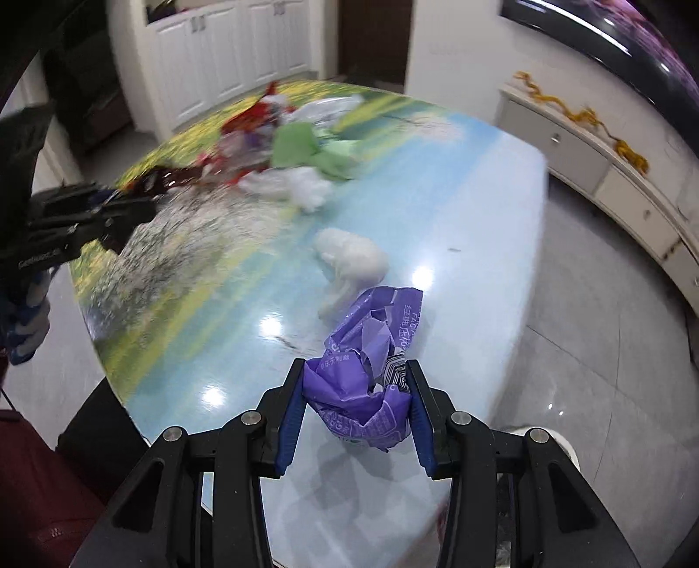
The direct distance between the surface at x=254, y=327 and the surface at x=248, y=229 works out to 3.7 inches.
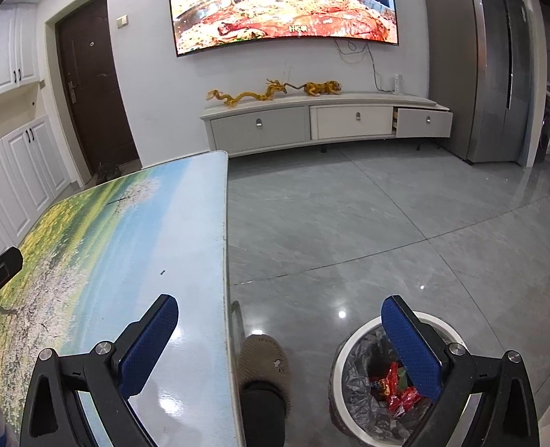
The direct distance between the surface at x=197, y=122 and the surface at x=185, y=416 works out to 66.4 inches.
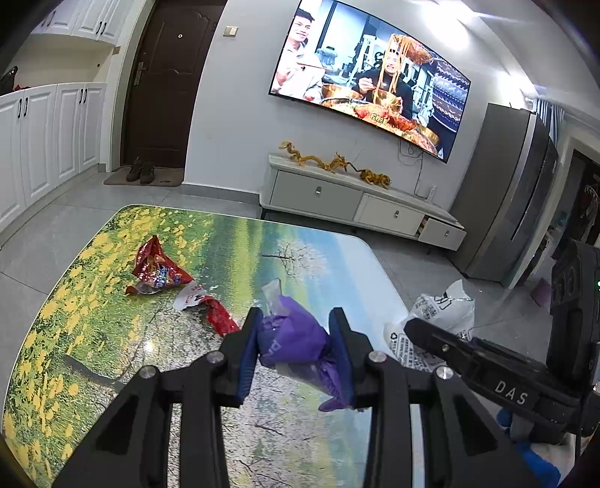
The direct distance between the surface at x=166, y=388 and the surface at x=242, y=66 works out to 65.8 inches.
